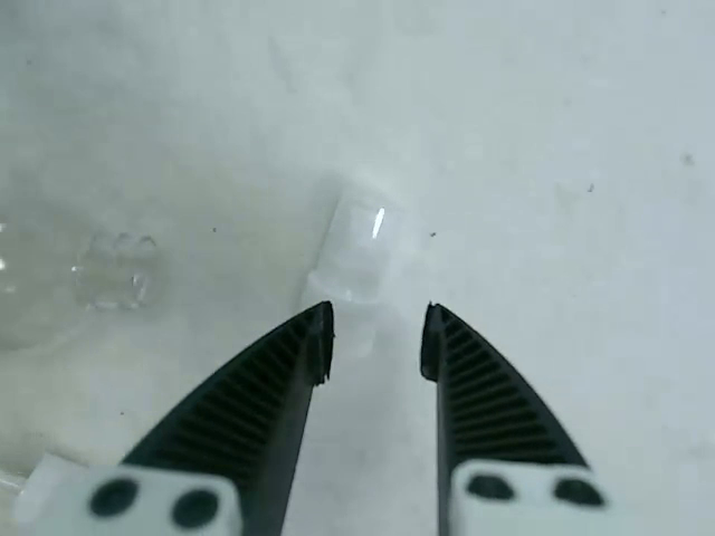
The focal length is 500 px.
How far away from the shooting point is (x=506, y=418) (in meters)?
0.09

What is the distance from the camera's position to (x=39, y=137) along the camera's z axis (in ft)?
0.45

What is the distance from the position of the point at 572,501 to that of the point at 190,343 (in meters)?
0.12

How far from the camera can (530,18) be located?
0.13 m

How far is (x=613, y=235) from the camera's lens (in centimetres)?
14.4

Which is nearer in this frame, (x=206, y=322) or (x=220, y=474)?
(x=220, y=474)

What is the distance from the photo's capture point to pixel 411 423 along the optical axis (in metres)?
0.17

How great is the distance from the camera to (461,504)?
0.238 ft

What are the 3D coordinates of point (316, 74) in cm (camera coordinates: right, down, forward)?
(-1.3, -5.0, 13.1)

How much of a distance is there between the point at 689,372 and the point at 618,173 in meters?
0.07

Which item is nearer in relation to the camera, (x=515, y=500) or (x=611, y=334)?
(x=515, y=500)

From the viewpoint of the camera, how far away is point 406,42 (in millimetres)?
129

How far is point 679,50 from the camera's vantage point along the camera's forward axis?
0.13 metres

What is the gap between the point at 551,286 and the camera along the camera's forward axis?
0.488ft

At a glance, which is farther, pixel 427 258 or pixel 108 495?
pixel 427 258

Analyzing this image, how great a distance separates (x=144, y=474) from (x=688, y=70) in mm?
153

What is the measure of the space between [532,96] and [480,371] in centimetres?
7.4

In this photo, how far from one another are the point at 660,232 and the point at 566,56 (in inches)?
2.23

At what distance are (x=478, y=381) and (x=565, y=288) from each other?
60 mm

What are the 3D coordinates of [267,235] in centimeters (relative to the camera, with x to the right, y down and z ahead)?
(-2.9, -1.0, 14.5)

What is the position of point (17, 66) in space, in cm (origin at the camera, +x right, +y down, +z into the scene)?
(-9.2, -5.3, 13.2)
